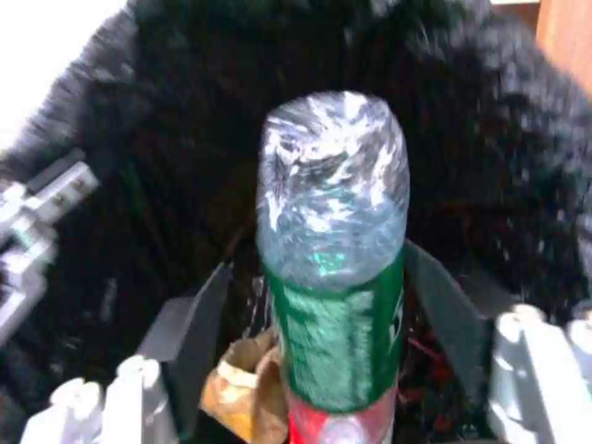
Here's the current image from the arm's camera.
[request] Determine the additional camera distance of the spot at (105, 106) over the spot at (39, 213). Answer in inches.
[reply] approximately 0.9 inches
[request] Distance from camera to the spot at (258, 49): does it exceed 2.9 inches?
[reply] yes
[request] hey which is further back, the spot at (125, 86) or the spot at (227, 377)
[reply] the spot at (227, 377)
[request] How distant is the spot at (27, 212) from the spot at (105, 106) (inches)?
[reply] approximately 2.1 inches
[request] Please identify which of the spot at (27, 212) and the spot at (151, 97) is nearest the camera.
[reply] the spot at (27, 212)
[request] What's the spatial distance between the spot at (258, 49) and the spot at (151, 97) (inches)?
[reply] approximately 2.5 inches
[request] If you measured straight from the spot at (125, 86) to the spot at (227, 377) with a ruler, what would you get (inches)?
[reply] approximately 5.6 inches
